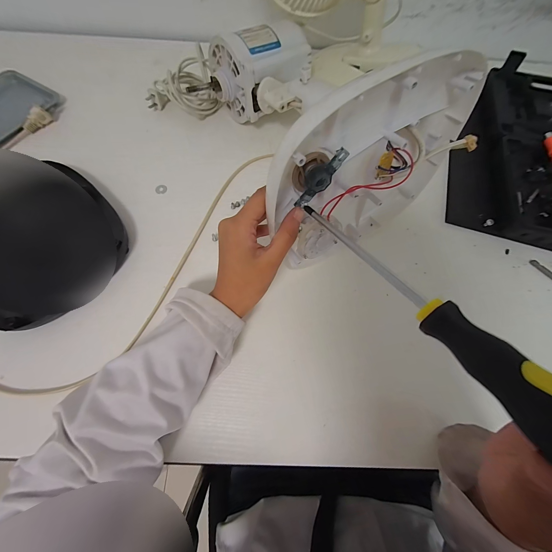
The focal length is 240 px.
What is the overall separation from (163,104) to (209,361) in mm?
426

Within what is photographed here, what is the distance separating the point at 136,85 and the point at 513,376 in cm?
61.9

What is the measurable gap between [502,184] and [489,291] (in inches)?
6.17

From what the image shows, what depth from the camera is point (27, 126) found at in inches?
14.36

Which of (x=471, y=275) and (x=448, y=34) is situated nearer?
(x=471, y=275)

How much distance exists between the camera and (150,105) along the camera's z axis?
1.303 feet

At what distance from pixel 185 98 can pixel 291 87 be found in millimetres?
170

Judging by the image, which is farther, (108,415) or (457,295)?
(457,295)

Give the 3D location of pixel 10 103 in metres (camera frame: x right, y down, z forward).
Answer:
(-0.449, -0.292, 0.405)

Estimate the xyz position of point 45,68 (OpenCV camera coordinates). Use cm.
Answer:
(-41.7, -37.6, 43.4)

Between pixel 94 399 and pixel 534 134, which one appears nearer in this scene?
pixel 94 399

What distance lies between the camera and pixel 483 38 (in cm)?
45.9

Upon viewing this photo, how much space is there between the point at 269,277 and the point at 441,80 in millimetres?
240

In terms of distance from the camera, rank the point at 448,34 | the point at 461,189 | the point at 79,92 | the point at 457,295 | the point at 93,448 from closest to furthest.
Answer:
the point at 93,448
the point at 457,295
the point at 461,189
the point at 79,92
the point at 448,34

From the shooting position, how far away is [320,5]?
34.0 cm

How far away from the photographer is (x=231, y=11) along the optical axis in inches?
17.10

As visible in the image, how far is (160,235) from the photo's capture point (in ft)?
1.075

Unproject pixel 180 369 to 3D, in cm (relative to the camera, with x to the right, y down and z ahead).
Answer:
(-8.3, 8.1, 20.7)

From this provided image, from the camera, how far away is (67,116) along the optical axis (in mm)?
393

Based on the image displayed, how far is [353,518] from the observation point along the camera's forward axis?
30.3 centimetres

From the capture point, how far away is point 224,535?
36.6cm

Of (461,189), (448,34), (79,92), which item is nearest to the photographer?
(461,189)

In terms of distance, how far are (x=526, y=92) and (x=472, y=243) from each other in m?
0.320
